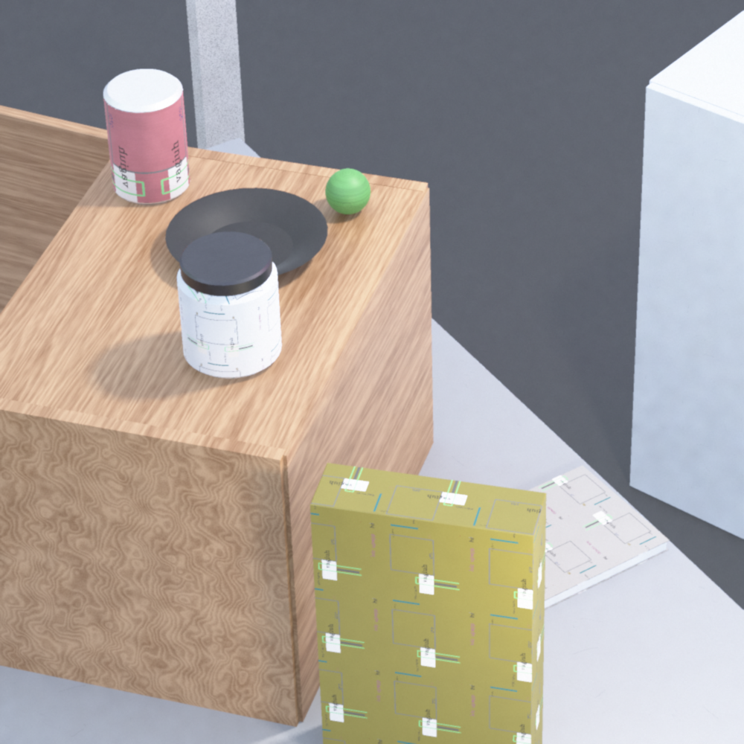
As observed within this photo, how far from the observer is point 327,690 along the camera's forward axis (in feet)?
7.58

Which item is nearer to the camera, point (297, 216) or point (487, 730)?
point (487, 730)

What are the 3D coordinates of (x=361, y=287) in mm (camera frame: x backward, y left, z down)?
(-2405, 9, -76)

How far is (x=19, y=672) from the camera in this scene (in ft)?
8.10

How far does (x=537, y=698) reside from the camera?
229.7 centimetres

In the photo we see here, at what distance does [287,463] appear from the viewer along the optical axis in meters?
2.22

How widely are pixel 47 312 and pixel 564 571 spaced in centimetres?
55.5

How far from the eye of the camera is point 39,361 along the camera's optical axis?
232.9 cm

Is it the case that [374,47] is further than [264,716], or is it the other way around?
[374,47]

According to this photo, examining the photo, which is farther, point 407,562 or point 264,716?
point 264,716

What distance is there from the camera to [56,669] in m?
2.46

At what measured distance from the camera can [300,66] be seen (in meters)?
4.88

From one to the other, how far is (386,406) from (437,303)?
1784mm

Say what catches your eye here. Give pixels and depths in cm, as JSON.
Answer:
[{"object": "jar", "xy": [229, 305], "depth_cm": 224.8}, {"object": "can", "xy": [146, 136], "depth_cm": 246.9}]

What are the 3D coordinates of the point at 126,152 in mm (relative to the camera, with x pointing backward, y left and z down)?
(-2484, 230, -206)

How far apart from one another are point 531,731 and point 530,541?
22.0cm

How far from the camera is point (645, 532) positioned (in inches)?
101.61

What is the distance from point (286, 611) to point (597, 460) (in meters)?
1.70
